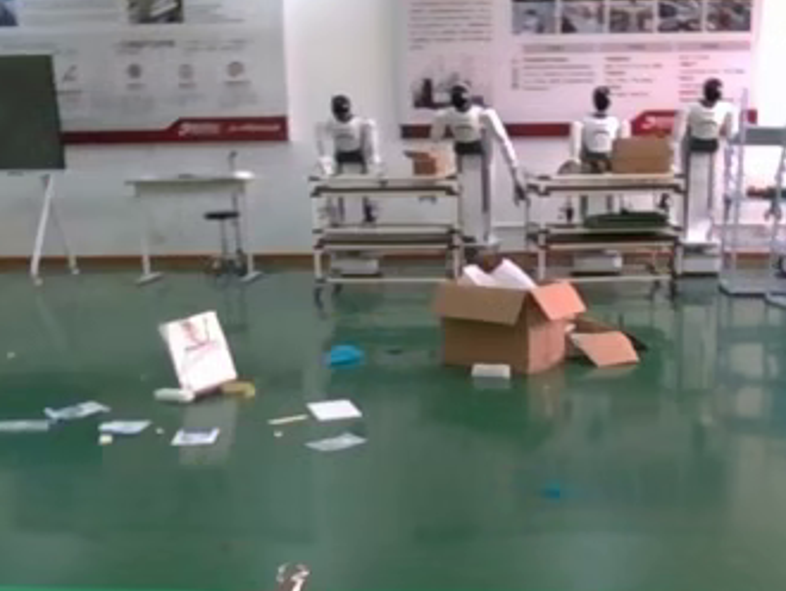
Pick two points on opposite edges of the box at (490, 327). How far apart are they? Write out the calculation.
Actual size ≈ 59.2 cm
Endpoints: (441, 327), (568, 327)
Apparent size = 568 - 441 = 127 px
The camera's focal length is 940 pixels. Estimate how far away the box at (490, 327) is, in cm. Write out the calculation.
Depth = focal length × actual size / apparent size = 940 × 59.2 / 127 = 438.2 cm
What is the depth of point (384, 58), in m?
6.67
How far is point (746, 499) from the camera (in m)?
3.15
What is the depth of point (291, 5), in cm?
652.1
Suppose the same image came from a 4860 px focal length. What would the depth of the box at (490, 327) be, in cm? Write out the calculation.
Depth = focal length × actual size / apparent size = 4860 × 59.2 / 127 = 2265.4 cm
